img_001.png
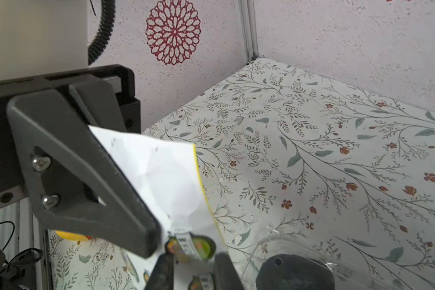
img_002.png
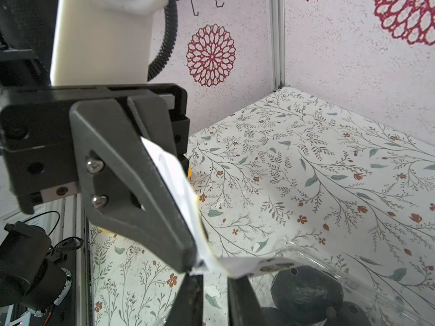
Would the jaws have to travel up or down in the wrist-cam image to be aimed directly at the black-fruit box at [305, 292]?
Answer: Down, in its own frame.
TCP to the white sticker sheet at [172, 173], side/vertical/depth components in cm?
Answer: I'd say 2 centimetres left, 4 centimetres up and 1 centimetre forward.
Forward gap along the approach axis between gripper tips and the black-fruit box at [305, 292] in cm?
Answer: 10 centimetres more.
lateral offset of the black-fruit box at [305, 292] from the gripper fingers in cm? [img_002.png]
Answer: Around 11 centimetres right.
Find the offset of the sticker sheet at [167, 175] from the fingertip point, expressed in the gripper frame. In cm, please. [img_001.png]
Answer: Should be 1 centimetre left, 4 centimetres up and 0 centimetres forward.
